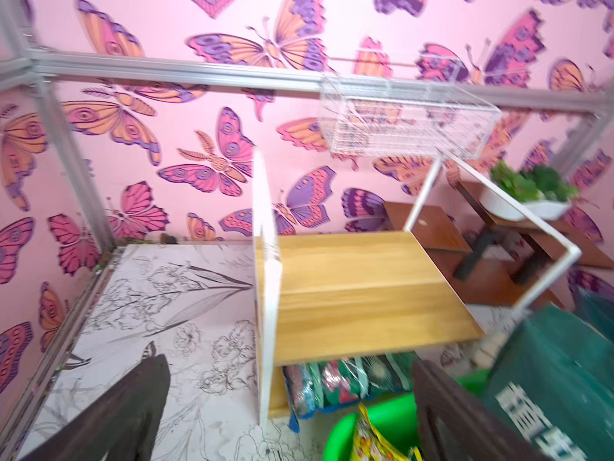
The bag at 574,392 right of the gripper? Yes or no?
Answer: yes
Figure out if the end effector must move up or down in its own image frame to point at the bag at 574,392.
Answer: down
